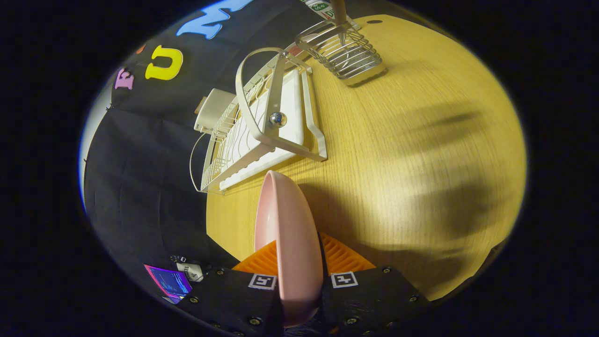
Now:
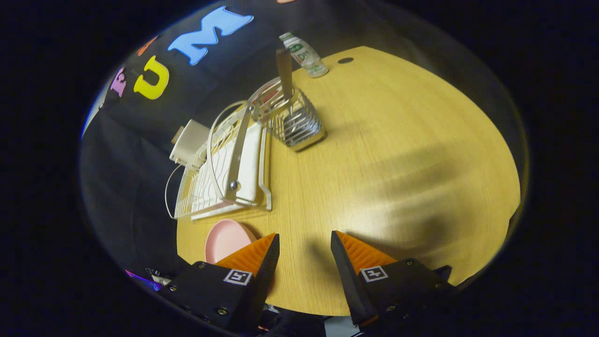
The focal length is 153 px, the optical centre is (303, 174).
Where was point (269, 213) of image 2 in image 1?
[324, 163]
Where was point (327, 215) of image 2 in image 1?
[418, 156]
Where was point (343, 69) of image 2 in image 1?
[376, 26]
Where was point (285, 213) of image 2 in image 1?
[348, 160]
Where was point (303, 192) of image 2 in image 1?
[374, 129]
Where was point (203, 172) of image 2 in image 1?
[232, 132]
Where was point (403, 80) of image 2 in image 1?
out of view
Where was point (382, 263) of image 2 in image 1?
on the gripper
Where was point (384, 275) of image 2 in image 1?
on the gripper
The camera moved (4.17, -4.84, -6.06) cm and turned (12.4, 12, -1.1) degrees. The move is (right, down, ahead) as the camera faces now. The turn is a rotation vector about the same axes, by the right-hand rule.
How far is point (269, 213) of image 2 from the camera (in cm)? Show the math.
Match in image 1: (324, 163)
Lens distortion: too large to triangulate
Depth ≈ 23.8 cm
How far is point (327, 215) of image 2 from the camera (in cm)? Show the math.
Match in image 1: (418, 156)
Lens distortion: too large to triangulate
Depth ≈ 17.9 cm
